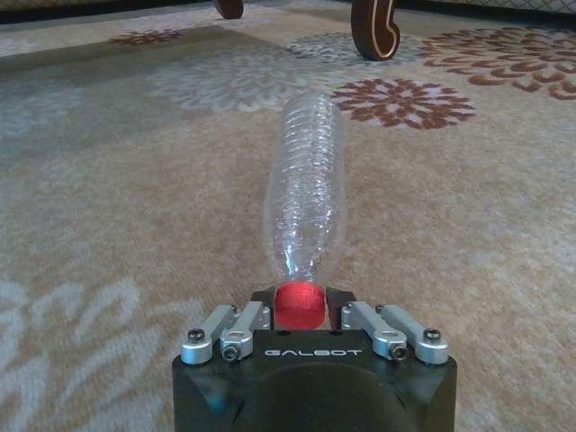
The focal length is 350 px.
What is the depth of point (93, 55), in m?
0.86
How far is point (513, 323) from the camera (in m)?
0.23
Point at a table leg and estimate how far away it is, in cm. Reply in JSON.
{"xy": [375, 27], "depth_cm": 68.0}
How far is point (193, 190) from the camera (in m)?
0.36
